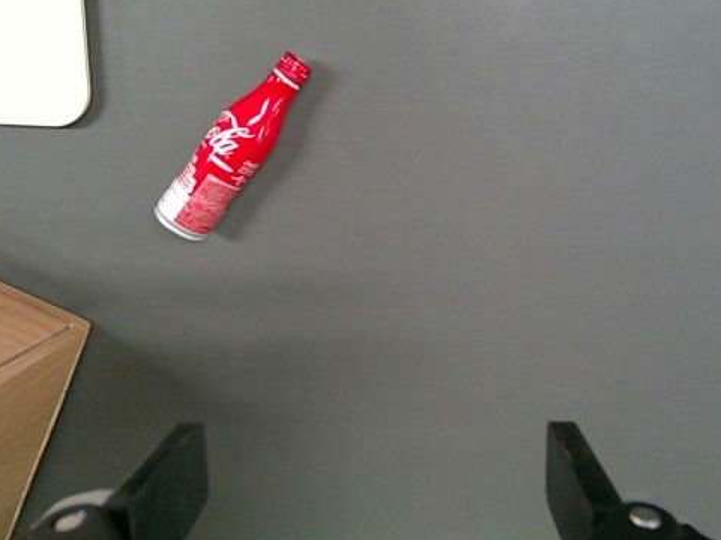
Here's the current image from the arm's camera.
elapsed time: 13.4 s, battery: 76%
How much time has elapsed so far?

The elapsed time is 13.4 s.

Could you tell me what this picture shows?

A view between two dark gripper fingers shows a red and white bottle lying on a grey surface, with part of a wooden object and the corner of a white item at the left edge.

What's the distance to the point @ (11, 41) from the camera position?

Around 543 millimetres

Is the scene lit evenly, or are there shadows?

Soft light with visible shadows.

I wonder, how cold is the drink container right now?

Can't tell from the photo.

